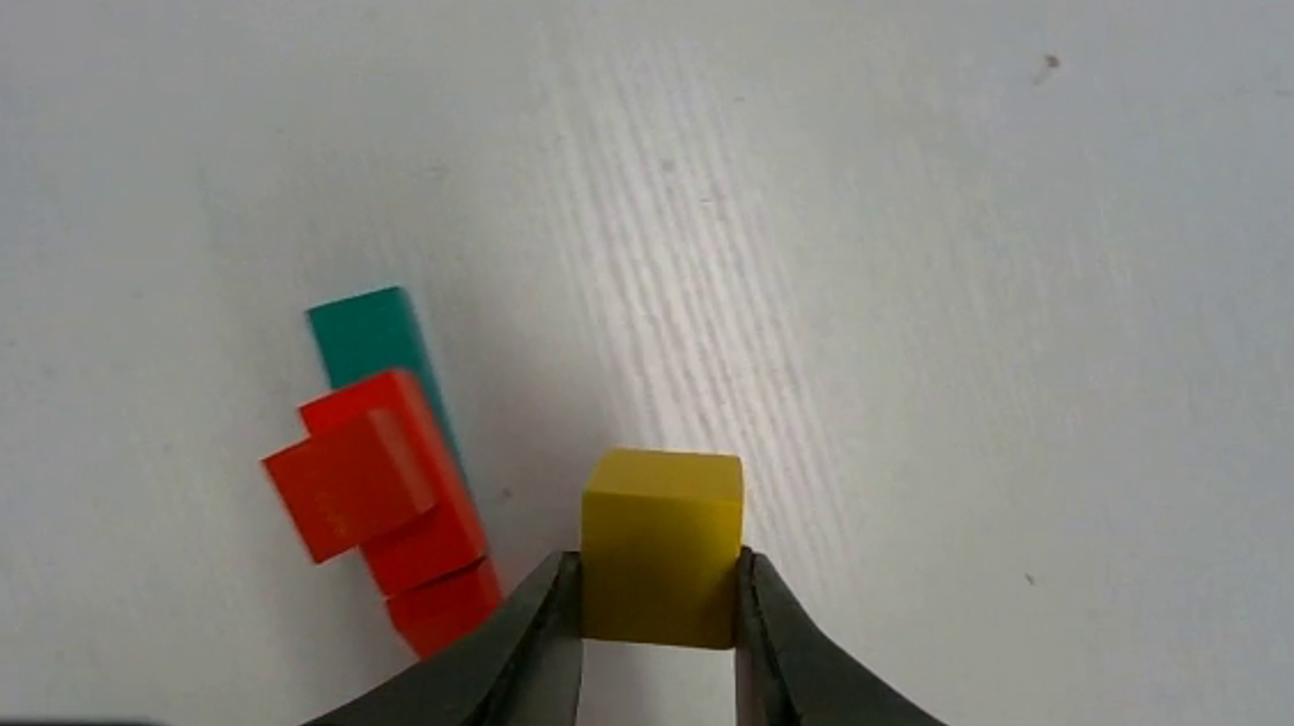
In top-left-origin pixel coordinates, would checking whether the y of the yellow cube at column 660, row 513 is below the y of the teal bar numerically return true?
(1) no
(2) yes
Answer: 1
To help a person at the camera spot the red block at column 355, row 483, should I tell them it's left or right of the yellow cube at column 660, row 513?
(1) left
(2) right
Answer: 1
Suppose a tracker confused the two and placed the yellow cube at column 660, row 513 at the teal bar's location. In the image, is its error toward the left or right?
(1) left
(2) right
Answer: 1
If the arm drove the camera straight at either of the teal bar or the yellow cube at column 660, row 513 at the same speed, which would leave more time to stop before impact?
(1) the teal bar
(2) the yellow cube
Answer: 1
Imagine arms parked at each side of the frame. Which arm, right or left, would need to stretch less to reach the red block at column 355, row 483?
(1) left
(2) right
Answer: 1
Turn the image a quarter turn anticlockwise: which of the teal bar or the yellow cube at column 660, row 513 is then nearer the right-hand edge?
(1) the teal bar
(2) the yellow cube
Answer: 2
